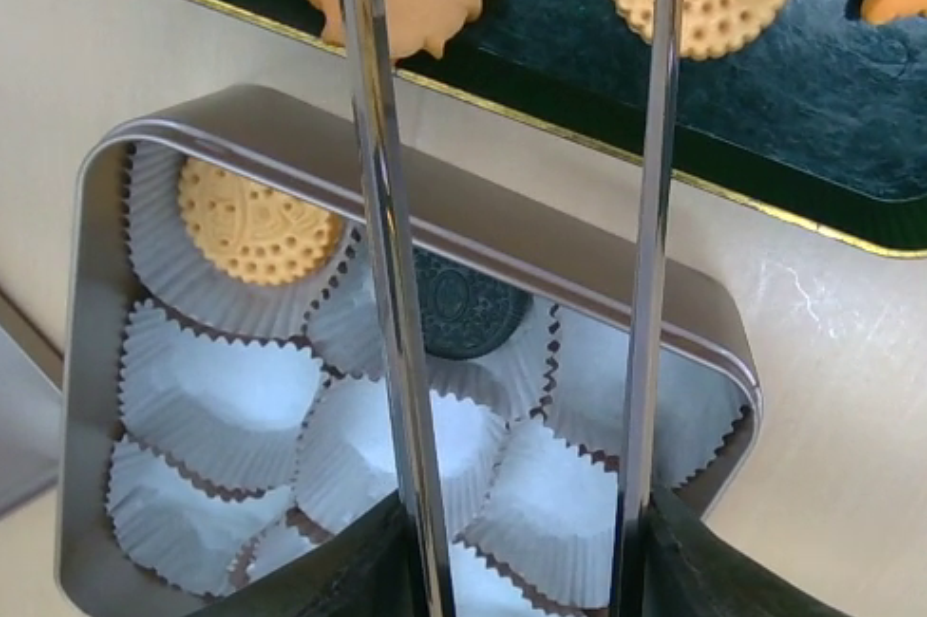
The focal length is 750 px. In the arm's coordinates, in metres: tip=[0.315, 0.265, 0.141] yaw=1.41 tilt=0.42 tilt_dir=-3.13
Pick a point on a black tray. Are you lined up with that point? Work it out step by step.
Black tray: at (899, 137)
Spot straight below the gripper: (564, 326)
Gap right in the picture ≈ 0.094 m
Gap up in the picture ≈ 0.054 m
Picture right, in the arm's axes = (cos(yaw), sin(yaw)) = (cos(1.41), sin(1.41)) = (0.160, 0.987)
Picture up, in the arm's axes = (-sin(yaw), cos(yaw)) = (-0.987, 0.160)
Move = gap right · picture right + gap up · picture up = 0.094 · (0.160, 0.987) + 0.054 · (-0.987, 0.160) = (-0.038, 0.101) m
New position = tip + move = (0.315, 0.265) + (-0.038, 0.101) = (0.277, 0.366) m
Distance to move = √((-0.038)² + 0.101²) = 0.108 m
Lined up (within 0.02 m)? 0.108 ≥ 0.02, so no
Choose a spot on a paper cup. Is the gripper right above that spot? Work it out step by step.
Paper cup: at (181, 532)
Spot straight below the gripper: (564, 326)
Gap right in the picture ≈ -0.150 m
Gap up in the picture ≈ -0.090 m
Picture right, in the arm's axes = (cos(yaw), sin(yaw)) = (cos(1.41), sin(1.41)) = (0.160, 0.987)
Picture up, in the arm's axes = (-sin(yaw), cos(yaw)) = (-0.987, 0.160)
Move = gap right · picture right + gap up · picture up = -0.150 · (0.160, 0.987) + (-0.090) · (-0.987, 0.160) = (0.065, -0.162) m
New position = tip + move = (0.315, 0.265) + (0.065, -0.162) = (0.380, 0.103) m
Distance to move = √(0.065² + (-0.162)²) = 0.175 m
Lined up (within 0.02 m)? 0.175 ≥ 0.02, so no
